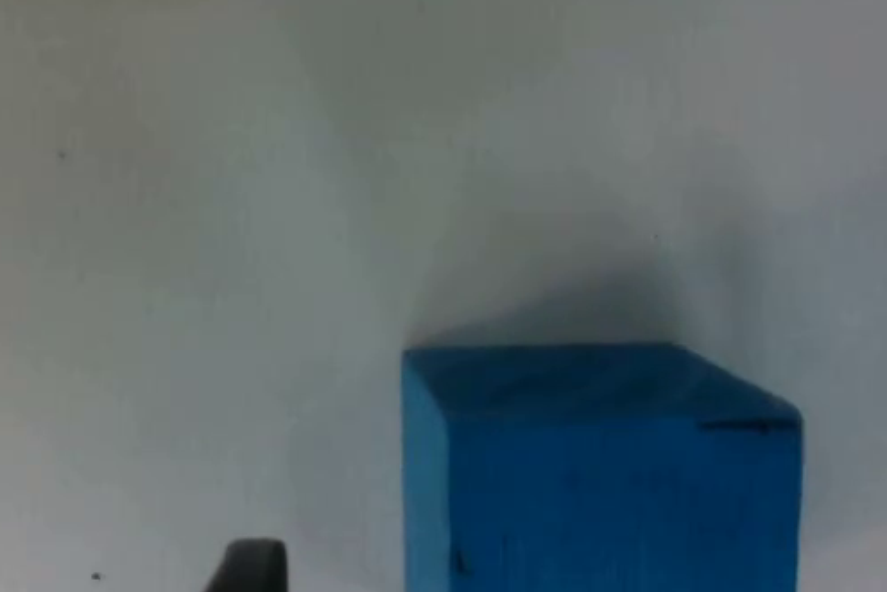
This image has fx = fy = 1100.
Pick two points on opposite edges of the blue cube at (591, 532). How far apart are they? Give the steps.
Real span ≈ 6.3 cm
Edges: (405, 532), (798, 532)
Span in pixels = 798 - 405 = 393 px
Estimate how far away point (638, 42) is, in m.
0.190
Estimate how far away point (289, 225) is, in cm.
19.2
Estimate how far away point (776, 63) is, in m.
0.191
